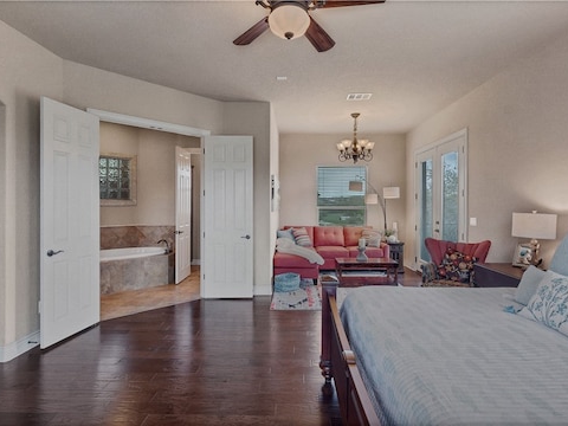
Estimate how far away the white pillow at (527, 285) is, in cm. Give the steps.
Edge pixels: (537, 267), (518, 303)
Physical span ≈ 25.0 cm
Span in the image = √((537 − 518)² + (303 − 267)²) = 41 px
Focal length ≈ 350 px
Distance = focal length × physical span / span in the image = 350 × 25.0 / 41 = 213.4 cm
